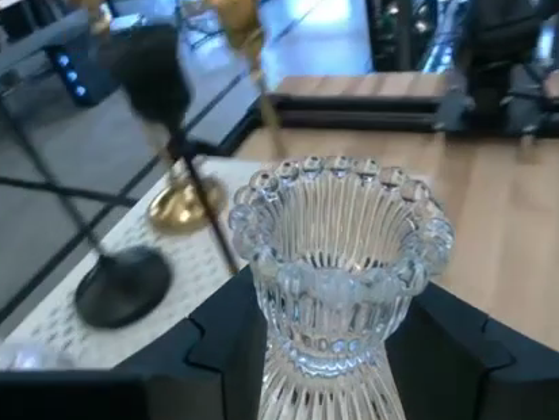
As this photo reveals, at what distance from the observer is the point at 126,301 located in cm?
28.8

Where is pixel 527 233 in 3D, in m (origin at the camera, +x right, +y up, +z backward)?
(0.266, -0.026, -0.464)

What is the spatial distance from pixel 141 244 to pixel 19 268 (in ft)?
7.182

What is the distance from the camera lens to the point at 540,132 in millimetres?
573

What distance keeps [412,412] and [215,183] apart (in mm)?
305

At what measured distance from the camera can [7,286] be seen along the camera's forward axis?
207.5cm

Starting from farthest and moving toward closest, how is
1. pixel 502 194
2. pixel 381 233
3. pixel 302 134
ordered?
pixel 302 134 > pixel 502 194 > pixel 381 233

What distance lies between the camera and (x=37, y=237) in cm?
234.4

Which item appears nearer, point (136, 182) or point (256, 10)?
point (256, 10)

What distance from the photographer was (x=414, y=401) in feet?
0.272

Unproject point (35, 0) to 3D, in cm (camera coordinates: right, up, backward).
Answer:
(-202.5, 173.8, -363.5)

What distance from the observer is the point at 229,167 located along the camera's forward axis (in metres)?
0.400

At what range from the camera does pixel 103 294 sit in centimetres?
28.9

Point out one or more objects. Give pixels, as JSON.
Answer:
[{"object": "clear glass holder", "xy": [333, 279]}]

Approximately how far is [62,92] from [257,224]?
4.549 meters

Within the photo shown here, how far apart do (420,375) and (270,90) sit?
848 millimetres

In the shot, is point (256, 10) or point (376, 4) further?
point (376, 4)

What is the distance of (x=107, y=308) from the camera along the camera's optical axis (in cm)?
28.6
